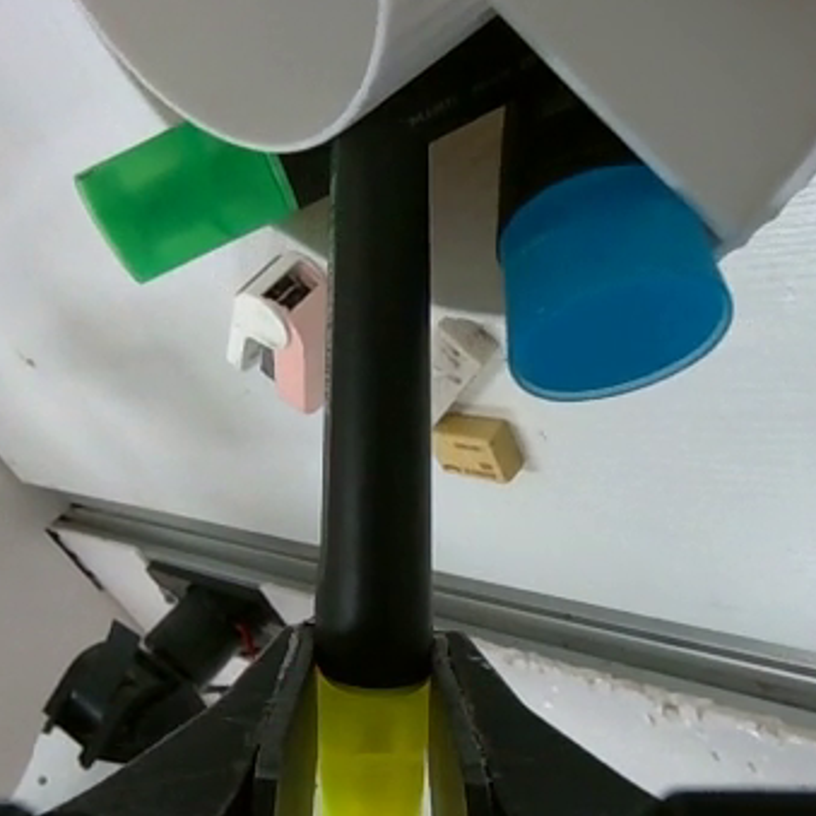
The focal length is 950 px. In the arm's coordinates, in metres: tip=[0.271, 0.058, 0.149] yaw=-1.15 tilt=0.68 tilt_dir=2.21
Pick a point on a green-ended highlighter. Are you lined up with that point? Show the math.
Green-ended highlighter: pixel (184, 188)
Where the gripper would land if it went straight down: (778, 173)
Offset right in the image ≈ -0.068 m
Offset up in the image ≈ 0.032 m
Image right, in the arm's axes = (cos(yaw), sin(yaw)) = (cos(-1.15), sin(-1.15)) = (0.408, -0.913)
Image up, in the arm's axes = (-sin(yaw), cos(yaw)) = (0.913, 0.408)
Move = offset right · image right + offset up · image up = -0.068 · (0.408, -0.913) + 0.032 · (0.913, 0.408) = (0.001, 0.075) m
Goal = tip + move = (0.271, 0.058) + (0.001, 0.075) = (0.272, 0.133) m
Length of the move = √(0.001² + 0.075²) = 0.075 m
Lined up (within 0.02 m)? 0.075 ≥ 0.02, so no
